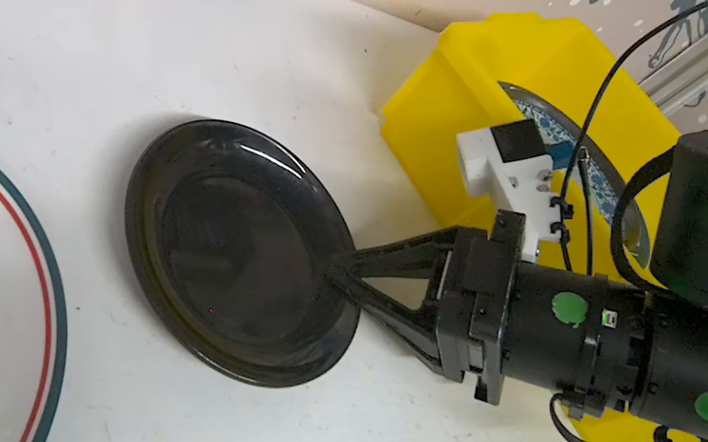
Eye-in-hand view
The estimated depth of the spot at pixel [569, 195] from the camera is 39 cm.
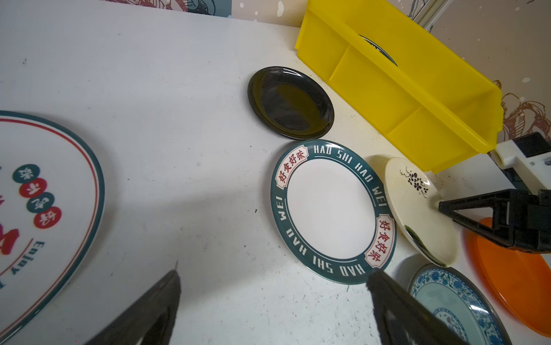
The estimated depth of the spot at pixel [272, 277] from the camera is 21 cm.
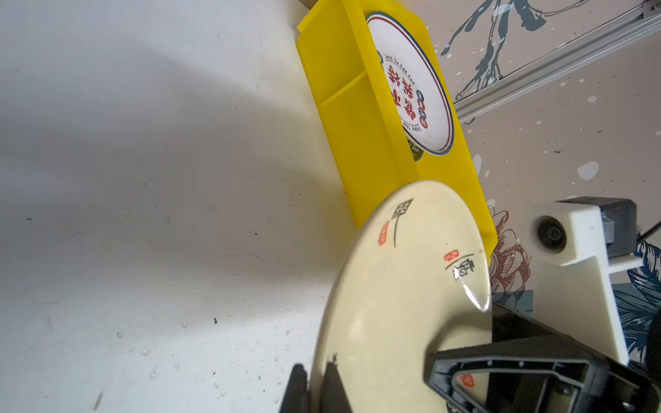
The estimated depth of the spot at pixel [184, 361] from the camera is 19 cm.
